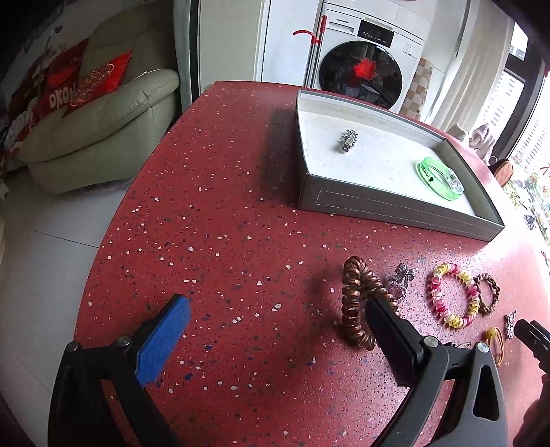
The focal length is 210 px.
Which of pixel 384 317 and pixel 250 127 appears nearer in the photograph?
pixel 384 317

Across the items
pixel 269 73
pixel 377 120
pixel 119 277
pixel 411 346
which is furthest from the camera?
pixel 269 73

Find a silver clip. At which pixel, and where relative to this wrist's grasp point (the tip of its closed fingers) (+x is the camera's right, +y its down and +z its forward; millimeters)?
[348,139], offset (86, -150, 97)

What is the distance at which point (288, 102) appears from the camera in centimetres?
30.7

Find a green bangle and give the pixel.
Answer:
(440, 177)

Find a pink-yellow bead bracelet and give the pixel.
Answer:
(452, 299)

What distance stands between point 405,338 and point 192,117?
1.084 feet

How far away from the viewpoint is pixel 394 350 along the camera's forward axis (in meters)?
0.071

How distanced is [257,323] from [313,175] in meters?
0.102

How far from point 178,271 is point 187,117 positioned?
238mm

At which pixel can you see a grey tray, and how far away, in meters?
(395, 206), 0.155 meters

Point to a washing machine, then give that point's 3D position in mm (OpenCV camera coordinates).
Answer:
[364, 69], at (479, -909, 825)

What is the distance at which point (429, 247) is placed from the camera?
0.542 feet

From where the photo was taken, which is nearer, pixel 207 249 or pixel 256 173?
pixel 207 249

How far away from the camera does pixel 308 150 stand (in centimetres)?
21.8

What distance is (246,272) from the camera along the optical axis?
0.137 meters

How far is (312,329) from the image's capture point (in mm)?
119

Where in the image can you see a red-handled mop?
(315, 48)

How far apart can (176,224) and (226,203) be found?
4.4 cm

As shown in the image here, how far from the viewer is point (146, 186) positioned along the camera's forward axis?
0.172 metres

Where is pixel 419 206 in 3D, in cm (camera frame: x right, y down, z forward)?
(12.1, -2.5, 15.0)

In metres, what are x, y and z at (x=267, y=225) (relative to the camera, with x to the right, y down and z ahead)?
(-0.008, -0.007, 0.159)

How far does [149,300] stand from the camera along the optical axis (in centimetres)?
11.8
